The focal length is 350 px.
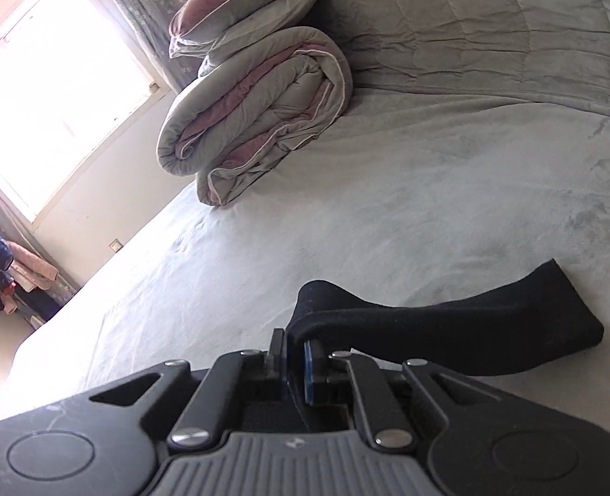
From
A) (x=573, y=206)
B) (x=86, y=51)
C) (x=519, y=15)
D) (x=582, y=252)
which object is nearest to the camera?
(x=582, y=252)

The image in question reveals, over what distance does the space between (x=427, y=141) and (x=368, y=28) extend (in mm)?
416

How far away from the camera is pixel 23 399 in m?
0.820

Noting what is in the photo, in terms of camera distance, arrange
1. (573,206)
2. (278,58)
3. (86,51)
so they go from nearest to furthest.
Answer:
(573,206) < (278,58) < (86,51)

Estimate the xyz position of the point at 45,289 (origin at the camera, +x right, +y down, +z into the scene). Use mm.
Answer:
(-1848, 290, 1964)

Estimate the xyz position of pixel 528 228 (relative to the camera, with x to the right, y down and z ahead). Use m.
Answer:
(0.198, -0.018, 0.262)

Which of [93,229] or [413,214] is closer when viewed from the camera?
[413,214]

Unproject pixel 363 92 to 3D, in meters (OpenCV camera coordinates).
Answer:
(0.142, -0.370, 0.763)

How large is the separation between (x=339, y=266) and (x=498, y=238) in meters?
0.181

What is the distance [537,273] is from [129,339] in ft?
2.228

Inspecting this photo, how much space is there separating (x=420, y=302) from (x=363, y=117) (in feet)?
1.610

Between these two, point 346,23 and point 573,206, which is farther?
point 346,23

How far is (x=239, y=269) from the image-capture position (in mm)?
539

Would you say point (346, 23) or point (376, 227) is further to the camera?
point (346, 23)

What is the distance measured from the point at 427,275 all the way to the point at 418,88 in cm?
44.6

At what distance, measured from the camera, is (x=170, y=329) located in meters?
0.535

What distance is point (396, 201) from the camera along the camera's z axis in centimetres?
40.9

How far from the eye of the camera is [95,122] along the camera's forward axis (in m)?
1.994

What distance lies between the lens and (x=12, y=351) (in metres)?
1.732

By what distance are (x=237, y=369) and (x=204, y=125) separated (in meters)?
0.754

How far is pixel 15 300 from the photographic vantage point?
183.4 centimetres

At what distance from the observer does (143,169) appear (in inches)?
82.90

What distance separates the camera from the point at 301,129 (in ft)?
2.528
